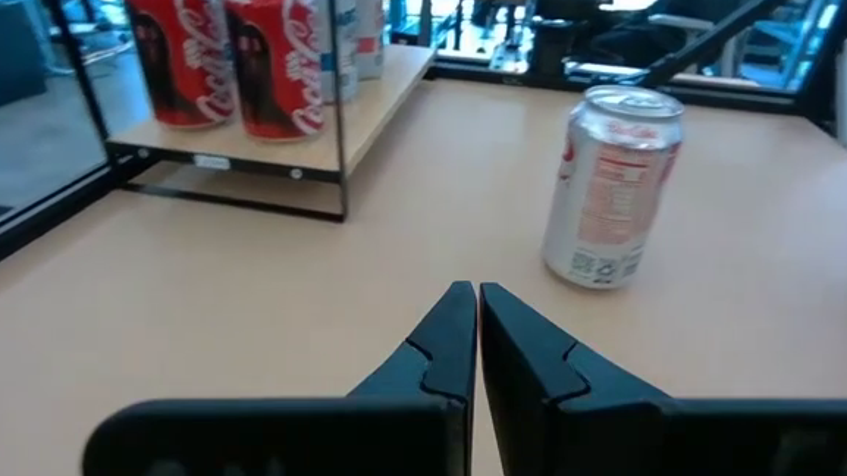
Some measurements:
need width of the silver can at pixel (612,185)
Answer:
about 62 mm
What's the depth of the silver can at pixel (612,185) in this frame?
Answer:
about 276 mm
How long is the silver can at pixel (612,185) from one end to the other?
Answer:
about 131 mm
